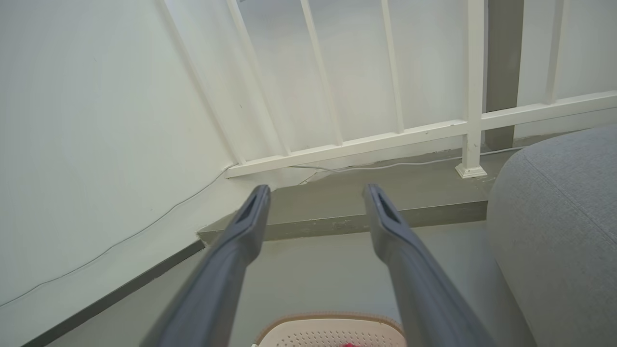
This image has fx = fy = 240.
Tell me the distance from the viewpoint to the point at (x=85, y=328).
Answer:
approx. 73.9 cm
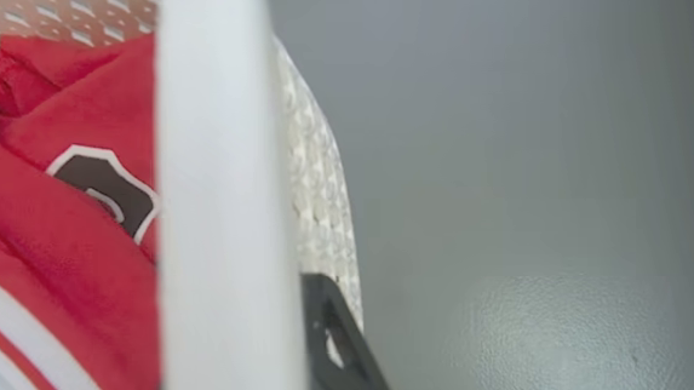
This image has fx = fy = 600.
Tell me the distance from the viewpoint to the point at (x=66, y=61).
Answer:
approx. 16.4 cm
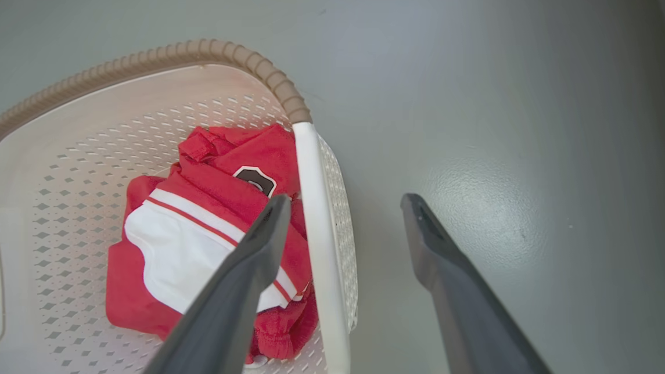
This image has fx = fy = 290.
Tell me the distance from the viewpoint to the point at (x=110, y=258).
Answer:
approx. 23.8 cm
